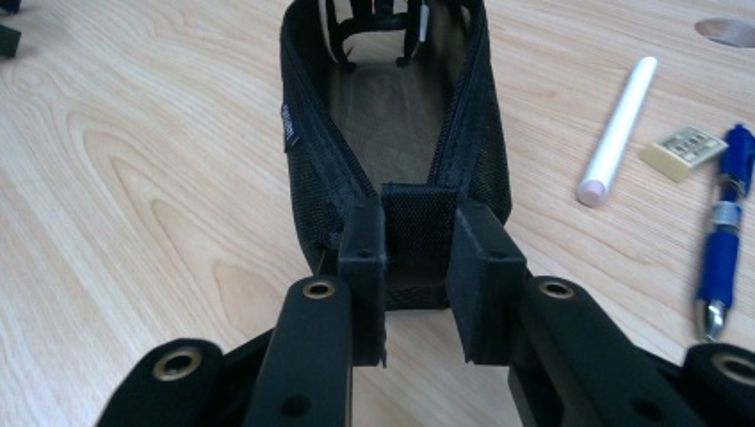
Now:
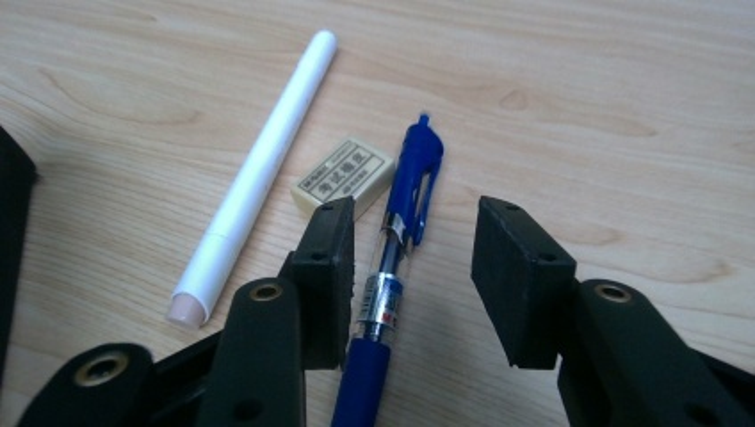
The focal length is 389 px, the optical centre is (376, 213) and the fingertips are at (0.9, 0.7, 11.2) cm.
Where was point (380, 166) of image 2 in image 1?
[717, 145]
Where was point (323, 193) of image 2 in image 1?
[678, 151]
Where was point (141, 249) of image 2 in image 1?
[538, 158]
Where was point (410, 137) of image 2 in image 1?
[732, 135]
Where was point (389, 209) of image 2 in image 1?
[724, 172]
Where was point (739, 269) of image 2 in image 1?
out of view
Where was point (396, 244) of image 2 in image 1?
[735, 192]
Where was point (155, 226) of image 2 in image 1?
[543, 148]
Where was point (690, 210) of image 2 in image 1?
out of view
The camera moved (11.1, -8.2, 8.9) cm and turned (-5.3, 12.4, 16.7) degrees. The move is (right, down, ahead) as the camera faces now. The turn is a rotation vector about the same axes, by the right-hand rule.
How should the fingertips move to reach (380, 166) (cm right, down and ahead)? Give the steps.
Match in image 1: (717, 145)
Lens distortion: small
With the camera's turn undone = (717, 145) rotated by (5.3, -12.4, -16.7) degrees = (565, 46)
Parallax in x = 565 - 380 = 185 px
Pixels from centre = 565 - 376 = 189 px
Depth = (focal length · move right - pixels from centre · move ahead) / parallax = (389 · 11.1 - 189 · 8.9) / 185 = (4317.9 - 1682.1) / 185 = 2635.8 / 185 = 14.2 cm
Right of the camera = (x - centre x) · depth / focal length = (380 - 376) · 14.2 / 389 = 0.1 cm
Down from the camera = (y - centre y) · depth / focal length = (166 - 213) · 14.2 / 389 = -1.7 cm
Offset = (right, down, depth) - fingertips = (0.1, -1.7, 14.2) - (0.9, 0.7, 11.2) = (-0.8, -2.4, 3.0) cm
Between the fingers? no
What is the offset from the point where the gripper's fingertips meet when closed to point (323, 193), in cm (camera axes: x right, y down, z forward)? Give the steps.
Match in image 1: (678, 151)
Lens distortion: small
With the camera's turn undone = (678, 151) rotated by (5.3, -12.4, -16.7) degrees = (537, 58)
Parallax in x = 537 - 323 = 214 px
Pixels from centre = 537 - 376 = 161 px
Depth = (focal length · move right - pixels from centre · move ahead) / parallax = (389 · 11.1 - 161 · 8.9) / 214 = (4317.9 - 1432.9) / 214 = 2885 / 214 = 13.5 cm
Right of the camera = (x - centre x) · depth / focal length = (323 - 376) · 13.5 / 389 = -1.8 cm
Down from the camera = (y - centre y) · depth / focal length = (193 - 213) · 13.5 / 389 = -0.7 cm
Offset = (right, down, depth) - fingertips = (-1.8, -0.7, 13.5) - (0.9, 0.7, 11.2) = (-2.7, -1.4, 2.3) cm
Between the fingers? no
